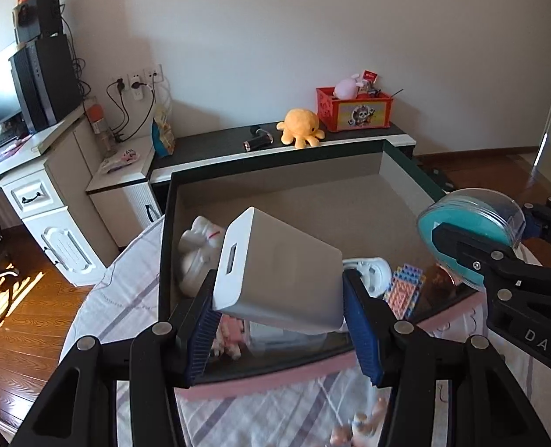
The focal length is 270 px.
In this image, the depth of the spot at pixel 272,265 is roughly 96 mm.
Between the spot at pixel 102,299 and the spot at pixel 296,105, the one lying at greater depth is the spot at pixel 296,105.
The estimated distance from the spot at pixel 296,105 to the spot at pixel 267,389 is 1315 mm.
